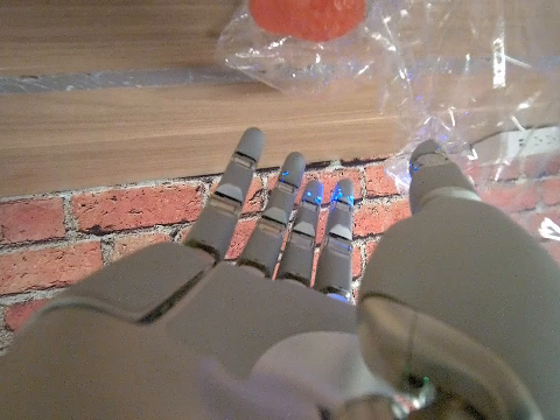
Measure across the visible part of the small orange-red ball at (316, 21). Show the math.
Physical size ≈ 6.4 cm
Opposite edges: (254, 21), (362, 21)
Apparent size = 362 - 254 = 108 px
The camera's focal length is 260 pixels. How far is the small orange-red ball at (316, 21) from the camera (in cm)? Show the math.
Distance from the camera = focal length · physical size / apparent size = 260 · 6.4 / 108 = 15.4 cm
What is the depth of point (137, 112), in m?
0.22
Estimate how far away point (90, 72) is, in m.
0.16
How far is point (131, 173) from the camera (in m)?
0.36
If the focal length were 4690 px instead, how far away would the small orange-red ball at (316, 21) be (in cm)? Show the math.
Distance from the camera = focal length · physical size / apparent size = 4690 · 6.4 / 108 = 277.9 cm
